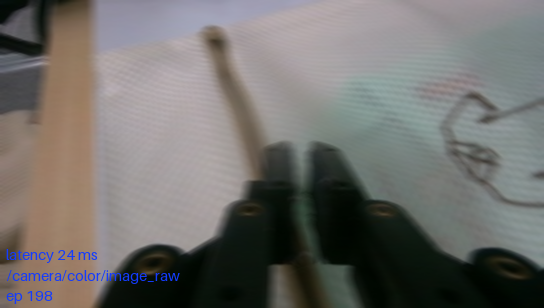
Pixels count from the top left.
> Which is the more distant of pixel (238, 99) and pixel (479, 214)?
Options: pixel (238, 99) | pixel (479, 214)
pixel (238, 99)
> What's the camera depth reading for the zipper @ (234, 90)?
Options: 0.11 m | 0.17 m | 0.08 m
0.17 m
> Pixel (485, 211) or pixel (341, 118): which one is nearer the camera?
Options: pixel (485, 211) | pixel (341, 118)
pixel (485, 211)
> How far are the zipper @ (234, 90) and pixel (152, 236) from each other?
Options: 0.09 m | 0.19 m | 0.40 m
0.09 m
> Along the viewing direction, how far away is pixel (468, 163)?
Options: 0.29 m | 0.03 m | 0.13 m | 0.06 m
0.13 m
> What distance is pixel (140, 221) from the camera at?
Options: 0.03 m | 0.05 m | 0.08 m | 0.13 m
0.13 m
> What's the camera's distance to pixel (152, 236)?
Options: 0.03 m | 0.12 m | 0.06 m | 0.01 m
0.12 m
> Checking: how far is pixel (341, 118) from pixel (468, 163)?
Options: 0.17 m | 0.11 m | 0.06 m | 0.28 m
0.06 m
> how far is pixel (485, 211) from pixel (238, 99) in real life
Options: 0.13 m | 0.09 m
0.13 m
